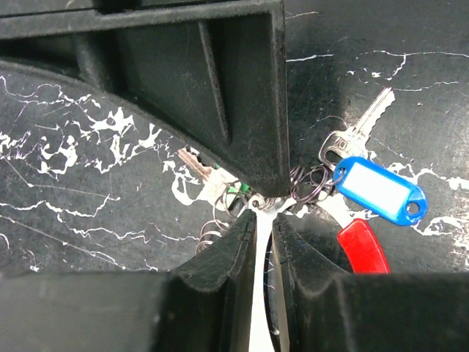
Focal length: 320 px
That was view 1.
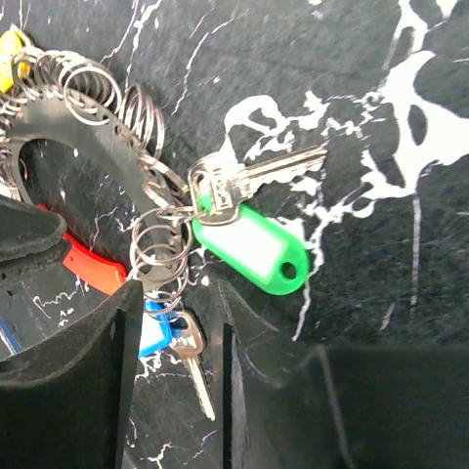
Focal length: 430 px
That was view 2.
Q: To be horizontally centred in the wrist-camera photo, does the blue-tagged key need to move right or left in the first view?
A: left
